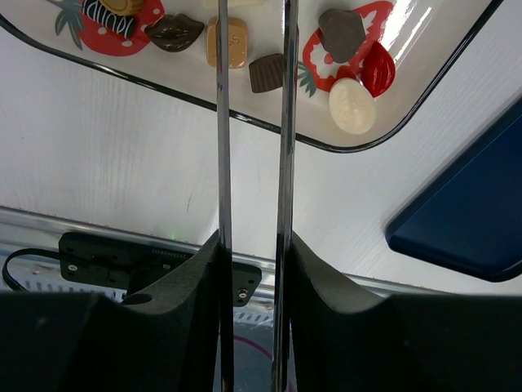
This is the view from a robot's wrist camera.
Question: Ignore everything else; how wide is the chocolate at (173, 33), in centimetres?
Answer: 2.5 cm.

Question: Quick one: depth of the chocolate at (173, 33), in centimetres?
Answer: 17.7 cm.

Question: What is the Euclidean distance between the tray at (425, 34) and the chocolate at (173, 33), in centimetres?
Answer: 14.9 cm.

